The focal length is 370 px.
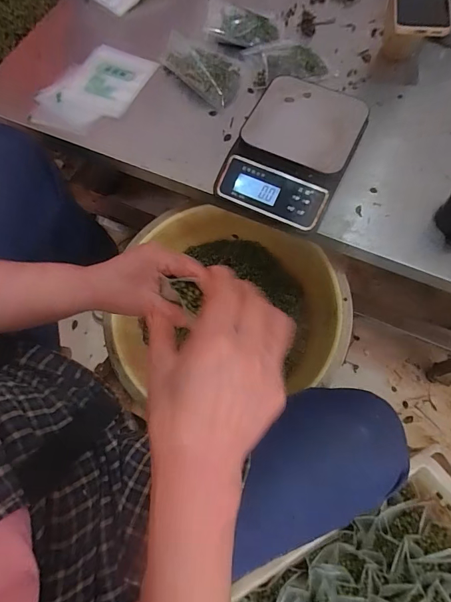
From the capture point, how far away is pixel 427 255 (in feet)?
1.617

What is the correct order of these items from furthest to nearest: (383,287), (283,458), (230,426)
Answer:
(383,287) → (283,458) → (230,426)

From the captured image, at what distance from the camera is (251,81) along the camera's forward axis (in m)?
0.619

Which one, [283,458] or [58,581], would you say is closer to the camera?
[58,581]

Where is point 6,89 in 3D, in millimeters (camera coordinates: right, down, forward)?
(-456, -440, 787)

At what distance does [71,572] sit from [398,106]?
74.7 centimetres

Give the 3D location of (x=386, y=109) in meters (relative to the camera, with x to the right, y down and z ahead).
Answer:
(0.259, -0.307, 0.602)

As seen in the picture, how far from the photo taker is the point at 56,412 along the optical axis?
0.376 metres

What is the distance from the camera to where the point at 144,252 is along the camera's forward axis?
1.136 ft

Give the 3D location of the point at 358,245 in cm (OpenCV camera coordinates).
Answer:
(17.8, -7.4, 50.0)

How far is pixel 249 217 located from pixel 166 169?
0.144 metres

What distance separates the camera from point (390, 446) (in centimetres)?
40.8

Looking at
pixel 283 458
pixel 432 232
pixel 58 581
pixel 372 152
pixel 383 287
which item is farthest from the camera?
pixel 383 287

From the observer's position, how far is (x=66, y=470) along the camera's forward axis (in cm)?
33.6

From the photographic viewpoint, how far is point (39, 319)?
367mm

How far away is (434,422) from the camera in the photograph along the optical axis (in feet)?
2.780

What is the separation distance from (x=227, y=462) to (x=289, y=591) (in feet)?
1.395

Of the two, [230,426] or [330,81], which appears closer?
[230,426]

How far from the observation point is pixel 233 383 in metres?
0.213

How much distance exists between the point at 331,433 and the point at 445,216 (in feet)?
1.036

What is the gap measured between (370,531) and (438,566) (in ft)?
0.299

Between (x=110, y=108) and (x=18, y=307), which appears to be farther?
(x=110, y=108)

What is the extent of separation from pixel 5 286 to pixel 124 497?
0.787 ft
